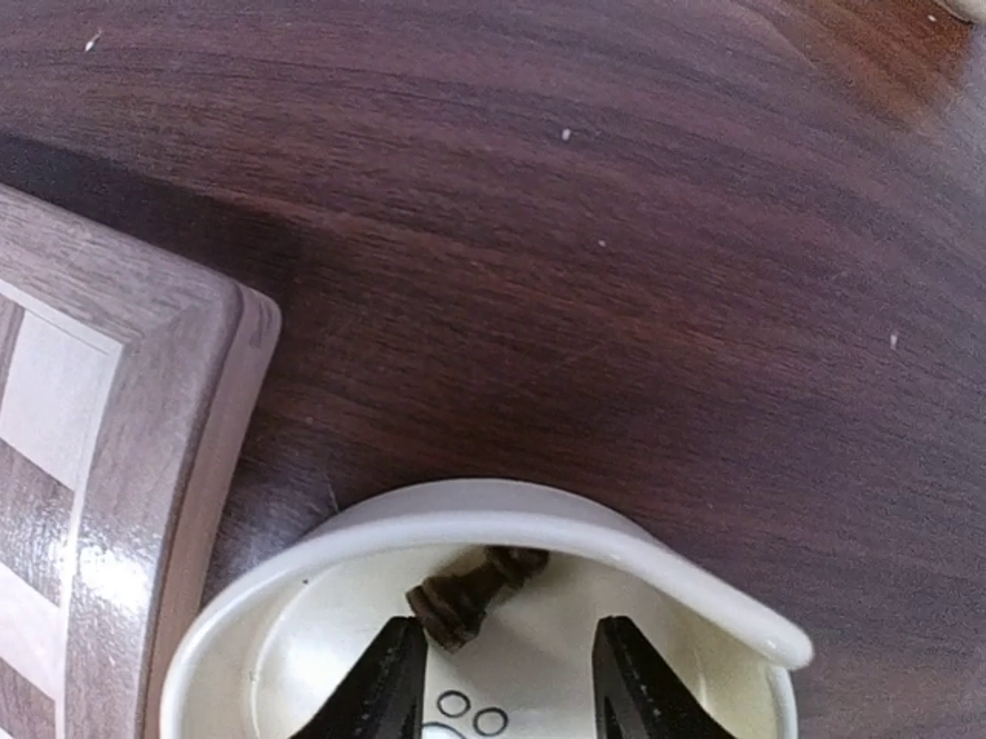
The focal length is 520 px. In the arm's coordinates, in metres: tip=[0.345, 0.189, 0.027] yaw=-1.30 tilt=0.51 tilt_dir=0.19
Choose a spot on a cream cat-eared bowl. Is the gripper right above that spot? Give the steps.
Cream cat-eared bowl: at (268, 650)
Going straight down, the gripper lands at: (506, 618)
Error right in the image ~ -0.054 m
Error up in the image ~ -0.009 m
Image right, in the arm's axes = (cos(yaw), sin(yaw)) = (cos(-1.30), sin(-1.30)) = (0.267, -0.964)
Image up, in the arm's axes = (-sin(yaw), cos(yaw)) = (0.964, 0.267)
Move = error right * image right + error up * image up = -0.054 * (0.267, -0.964) + (-0.009) * (0.964, 0.267) = (-0.023, 0.050) m
Goal = tip + move = (0.345, 0.189) + (-0.023, 0.050) = (0.322, 0.239) m
Length of the move = sqrt((-0.023)**2 + 0.050**2) = 0.055 m
Lined up (within 0.02 m)? 0.055 >= 0.02, so no
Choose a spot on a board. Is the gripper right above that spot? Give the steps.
Board: at (134, 350)
Going straight down, the gripper lands at: (506, 618)
Error right in the image ~ -0.072 m
Error up in the image ~ 0.058 m
Image right, in the arm's axes = (cos(yaw), sin(yaw)) = (cos(-1.30), sin(-1.30)) = (0.267, -0.964)
Image up, in the arm's axes = (-sin(yaw), cos(yaw)) = (0.964, 0.267)
Move = error right * image right + error up * image up = -0.072 * (0.267, -0.964) + 0.058 * (0.964, 0.267) = (0.037, 0.085) m
Goal = tip + move = (0.345, 0.189) + (0.037, 0.085) = (0.382, 0.274) m
Length of the move = sqrt(0.037**2 + 0.085**2) = 0.093 m
Lined up (within 0.02 m)? 0.093 >= 0.02, so no
